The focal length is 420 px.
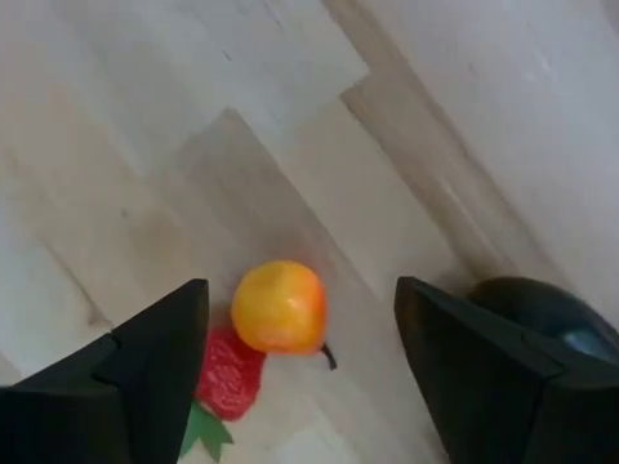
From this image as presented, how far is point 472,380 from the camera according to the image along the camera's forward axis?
7.8 cm

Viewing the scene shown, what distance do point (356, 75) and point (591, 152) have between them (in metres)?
0.083

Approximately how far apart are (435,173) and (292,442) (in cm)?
11.6

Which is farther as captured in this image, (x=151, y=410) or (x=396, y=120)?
(x=396, y=120)

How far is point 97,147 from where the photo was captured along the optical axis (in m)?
0.144

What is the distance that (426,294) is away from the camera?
0.315 feet

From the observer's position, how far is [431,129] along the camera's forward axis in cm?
14.6

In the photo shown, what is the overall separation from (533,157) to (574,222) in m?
0.027

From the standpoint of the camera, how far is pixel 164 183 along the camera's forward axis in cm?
14.7

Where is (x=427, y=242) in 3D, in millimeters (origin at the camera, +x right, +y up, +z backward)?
(41, -4, -153)

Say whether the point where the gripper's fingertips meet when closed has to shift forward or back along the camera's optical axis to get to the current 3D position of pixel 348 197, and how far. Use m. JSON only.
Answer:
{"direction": "forward", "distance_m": 0.039}

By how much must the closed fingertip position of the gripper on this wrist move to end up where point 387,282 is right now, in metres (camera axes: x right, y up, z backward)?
(0.027, 0.000, -0.045)

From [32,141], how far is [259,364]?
114 millimetres

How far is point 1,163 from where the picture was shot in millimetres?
144

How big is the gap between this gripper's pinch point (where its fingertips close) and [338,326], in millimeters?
52

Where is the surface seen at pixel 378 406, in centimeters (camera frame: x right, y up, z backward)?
(2.6, -6.7, -16.3)

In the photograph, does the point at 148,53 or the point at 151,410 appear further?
the point at 148,53

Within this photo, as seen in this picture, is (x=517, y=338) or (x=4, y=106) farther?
(x=4, y=106)

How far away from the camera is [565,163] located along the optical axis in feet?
0.488

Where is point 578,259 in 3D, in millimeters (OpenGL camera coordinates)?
(93, -10, -155)

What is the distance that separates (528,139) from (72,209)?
0.531 ft

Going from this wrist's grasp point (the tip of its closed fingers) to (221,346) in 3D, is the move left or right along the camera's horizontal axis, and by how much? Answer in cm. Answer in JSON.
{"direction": "left", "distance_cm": 2.9}

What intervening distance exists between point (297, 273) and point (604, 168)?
10.9 cm

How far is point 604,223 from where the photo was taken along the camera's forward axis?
153 mm

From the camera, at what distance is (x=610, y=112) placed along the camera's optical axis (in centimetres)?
14.6
